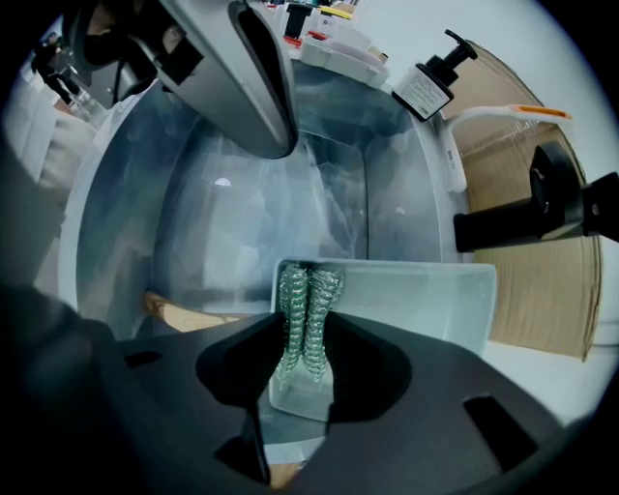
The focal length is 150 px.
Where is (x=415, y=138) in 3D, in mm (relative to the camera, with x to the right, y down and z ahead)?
(147, -143, 147)

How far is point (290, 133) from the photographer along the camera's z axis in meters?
0.07

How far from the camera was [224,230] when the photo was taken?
0.614ft

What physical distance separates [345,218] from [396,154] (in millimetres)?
133

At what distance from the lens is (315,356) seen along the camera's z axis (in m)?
0.09

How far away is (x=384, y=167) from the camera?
0.21 metres

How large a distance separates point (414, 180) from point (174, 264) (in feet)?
1.12

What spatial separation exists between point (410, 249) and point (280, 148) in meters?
0.18

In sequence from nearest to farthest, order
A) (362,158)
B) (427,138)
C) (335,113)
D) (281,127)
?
(281,127) → (427,138) → (335,113) → (362,158)

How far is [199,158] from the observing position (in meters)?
0.18

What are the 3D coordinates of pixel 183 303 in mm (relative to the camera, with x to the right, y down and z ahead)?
(-173, 84, 158)

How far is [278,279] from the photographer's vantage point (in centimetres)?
12.9

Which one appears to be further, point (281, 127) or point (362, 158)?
point (362, 158)

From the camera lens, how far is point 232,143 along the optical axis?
0.20m

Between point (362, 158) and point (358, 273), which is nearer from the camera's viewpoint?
point (358, 273)

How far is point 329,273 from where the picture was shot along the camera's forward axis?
4.21 inches
